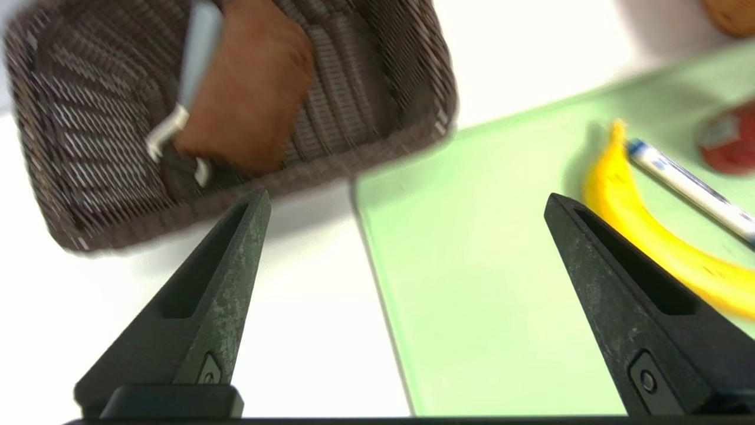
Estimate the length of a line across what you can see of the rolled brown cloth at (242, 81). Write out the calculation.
Physical span ≈ 7.5 cm
Opposite edges: (208, 69), (302, 103)
Span in the image = √((302 - 208)² + (103 - 69)²) = 100 px
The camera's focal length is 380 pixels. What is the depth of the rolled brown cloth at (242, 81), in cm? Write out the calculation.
Depth = focal length × physical span / span in the image = 380 × 7.5 / 100 = 28.5 cm
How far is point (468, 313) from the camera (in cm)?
31.6
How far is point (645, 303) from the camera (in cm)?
7.9
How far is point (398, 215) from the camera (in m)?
0.333
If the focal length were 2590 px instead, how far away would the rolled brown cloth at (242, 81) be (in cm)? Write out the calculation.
Depth = focal length × physical span / span in the image = 2590 × 7.5 / 100 = 194.2 cm
